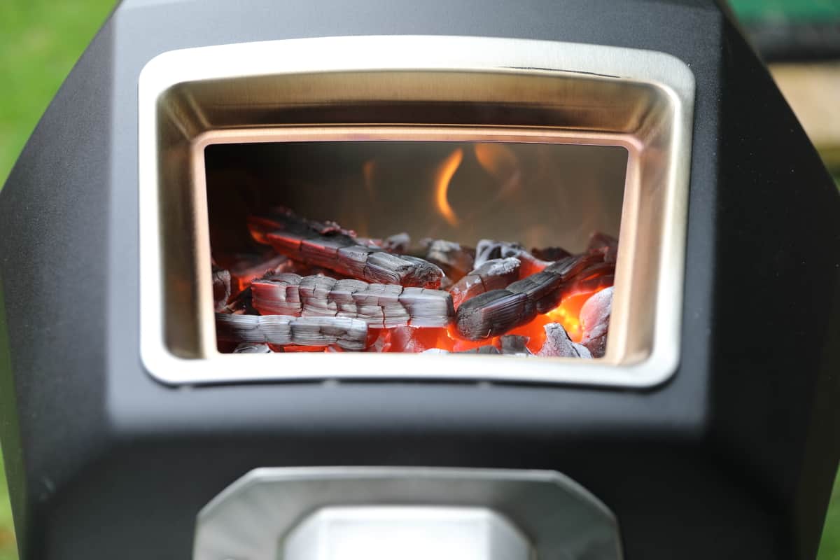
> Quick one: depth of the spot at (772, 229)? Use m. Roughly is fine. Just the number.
0.44
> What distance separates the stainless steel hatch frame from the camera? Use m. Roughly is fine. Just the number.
0.45
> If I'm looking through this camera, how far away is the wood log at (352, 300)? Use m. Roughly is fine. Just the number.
0.48
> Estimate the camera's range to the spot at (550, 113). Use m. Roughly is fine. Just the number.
0.45
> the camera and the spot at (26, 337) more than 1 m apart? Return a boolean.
False
